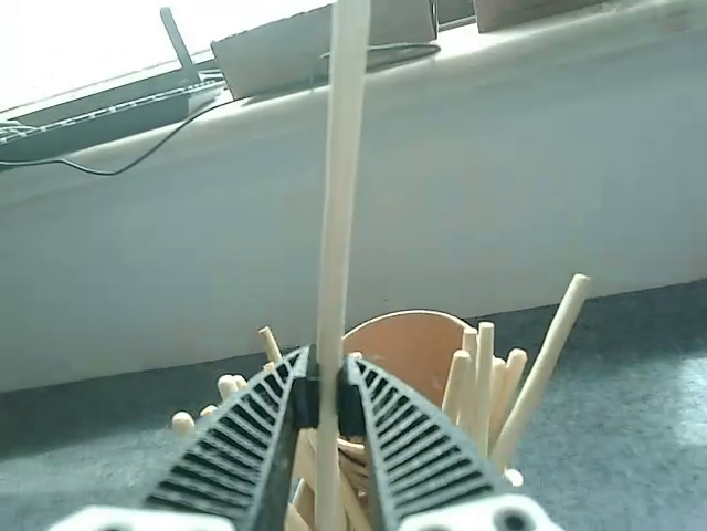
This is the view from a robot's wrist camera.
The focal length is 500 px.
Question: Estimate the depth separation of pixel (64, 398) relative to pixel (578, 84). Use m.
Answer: About 0.228 meters

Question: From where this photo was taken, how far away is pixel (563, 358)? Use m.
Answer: About 0.449 meters

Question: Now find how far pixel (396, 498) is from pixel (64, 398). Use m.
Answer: About 0.671 meters

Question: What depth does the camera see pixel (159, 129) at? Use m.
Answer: About 0.444 meters

